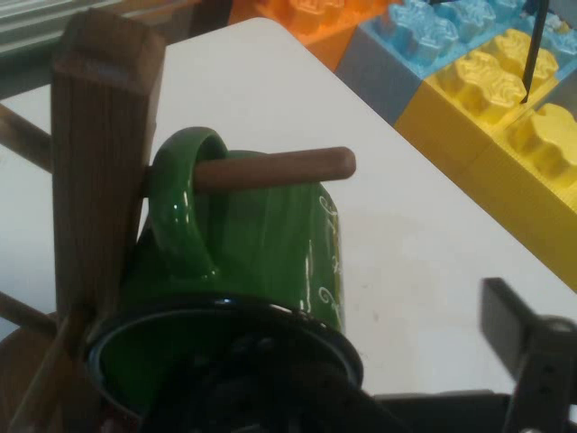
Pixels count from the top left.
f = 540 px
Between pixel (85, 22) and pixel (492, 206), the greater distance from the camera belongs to pixel (492, 206).
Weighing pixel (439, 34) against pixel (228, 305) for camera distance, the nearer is pixel (228, 305).
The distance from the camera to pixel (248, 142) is fifty-five centimetres.
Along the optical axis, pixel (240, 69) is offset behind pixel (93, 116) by forty-eight centimetres.
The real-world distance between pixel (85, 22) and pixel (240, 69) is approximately fifty centimetres.
